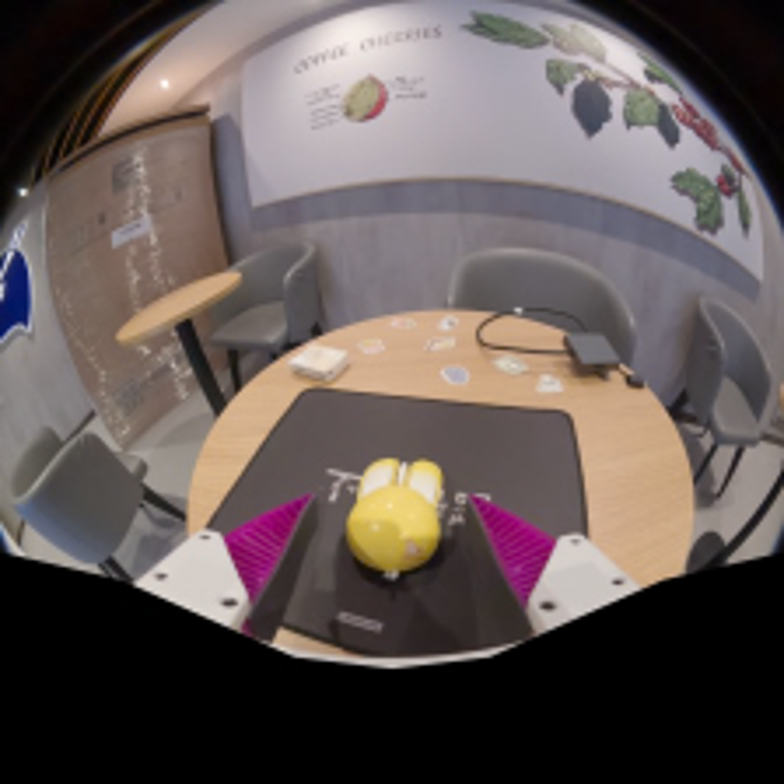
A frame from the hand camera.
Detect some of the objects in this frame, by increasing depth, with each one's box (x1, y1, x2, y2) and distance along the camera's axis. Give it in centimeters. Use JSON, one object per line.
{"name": "yellow toy", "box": [346, 458, 441, 578], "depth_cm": 16.2}
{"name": "black mat", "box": [210, 388, 588, 654], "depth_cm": 24.6}
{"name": "black electronic device", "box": [564, 332, 620, 374], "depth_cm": 32.4}
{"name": "sticker", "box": [536, 374, 564, 392], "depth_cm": 33.3}
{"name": "sticker", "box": [441, 368, 469, 385], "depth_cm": 35.9}
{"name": "sticker", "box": [494, 354, 528, 374], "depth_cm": 37.5}
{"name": "white small box", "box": [290, 346, 350, 382], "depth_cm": 37.6}
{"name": "gray chair", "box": [448, 248, 637, 368], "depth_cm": 98.8}
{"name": "gray chair", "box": [210, 242, 322, 388], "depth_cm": 165.0}

